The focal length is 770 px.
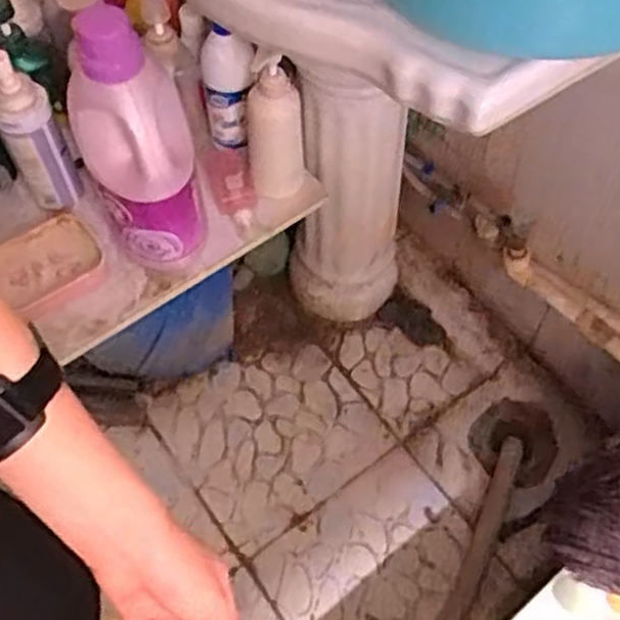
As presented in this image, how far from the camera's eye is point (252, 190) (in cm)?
97.2

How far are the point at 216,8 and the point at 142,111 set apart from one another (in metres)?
0.161

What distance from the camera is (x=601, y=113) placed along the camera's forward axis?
875 mm

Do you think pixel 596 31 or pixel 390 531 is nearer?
pixel 596 31

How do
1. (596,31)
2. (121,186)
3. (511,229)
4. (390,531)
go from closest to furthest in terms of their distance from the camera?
(596,31) → (121,186) → (511,229) → (390,531)

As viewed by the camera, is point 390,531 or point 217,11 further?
point 390,531

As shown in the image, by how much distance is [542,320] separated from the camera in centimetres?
121.9

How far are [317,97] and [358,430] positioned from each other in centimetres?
56.8

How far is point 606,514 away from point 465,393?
35.9 cm

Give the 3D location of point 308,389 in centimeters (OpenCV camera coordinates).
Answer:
(-0.2, 12.5, 127.5)

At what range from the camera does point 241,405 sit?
126.5 centimetres

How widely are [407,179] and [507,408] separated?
39.4cm

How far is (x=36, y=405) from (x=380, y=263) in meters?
0.862

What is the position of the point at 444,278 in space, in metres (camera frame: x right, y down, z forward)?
(0.233, -0.056, 1.335)

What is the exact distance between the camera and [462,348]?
128.3 centimetres

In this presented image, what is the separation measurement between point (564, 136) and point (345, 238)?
0.331 m

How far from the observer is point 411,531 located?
1176mm

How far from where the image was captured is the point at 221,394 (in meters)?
1.267

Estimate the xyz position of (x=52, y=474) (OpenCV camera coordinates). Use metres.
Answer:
(-0.138, 0.087, 0.432)

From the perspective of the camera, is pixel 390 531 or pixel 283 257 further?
pixel 283 257

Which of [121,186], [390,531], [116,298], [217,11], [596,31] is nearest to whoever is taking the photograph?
[596,31]

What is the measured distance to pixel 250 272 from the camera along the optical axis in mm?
1309

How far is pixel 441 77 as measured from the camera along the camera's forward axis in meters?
0.562
